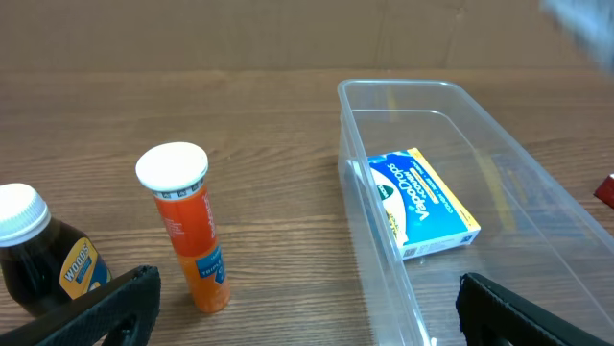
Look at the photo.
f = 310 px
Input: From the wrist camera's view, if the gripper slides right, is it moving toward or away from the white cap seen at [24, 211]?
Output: away from
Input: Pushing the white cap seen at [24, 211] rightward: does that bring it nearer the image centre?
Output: yes
